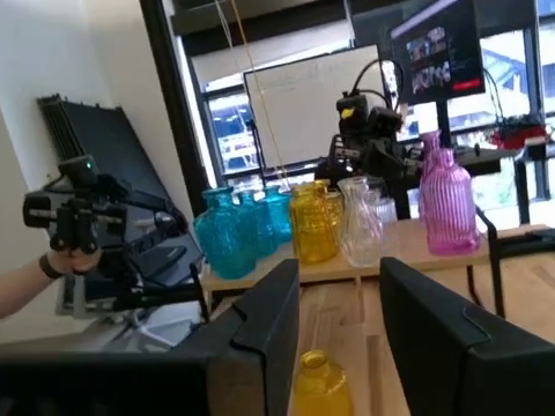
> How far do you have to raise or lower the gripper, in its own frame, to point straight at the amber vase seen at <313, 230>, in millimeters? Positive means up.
-155
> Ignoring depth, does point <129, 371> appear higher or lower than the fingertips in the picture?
lower
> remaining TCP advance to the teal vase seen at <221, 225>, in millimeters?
383
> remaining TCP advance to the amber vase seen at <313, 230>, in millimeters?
381
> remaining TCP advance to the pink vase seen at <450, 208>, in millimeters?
339
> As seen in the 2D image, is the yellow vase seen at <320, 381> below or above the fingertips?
below
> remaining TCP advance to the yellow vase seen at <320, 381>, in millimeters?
209
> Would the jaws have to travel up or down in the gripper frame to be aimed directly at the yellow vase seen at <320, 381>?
down
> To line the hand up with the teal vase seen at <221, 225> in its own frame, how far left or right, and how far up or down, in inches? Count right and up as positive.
(-5.0, -5.8)
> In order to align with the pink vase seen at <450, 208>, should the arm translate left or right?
right
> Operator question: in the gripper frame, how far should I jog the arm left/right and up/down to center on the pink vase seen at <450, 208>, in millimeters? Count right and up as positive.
(168, -107)
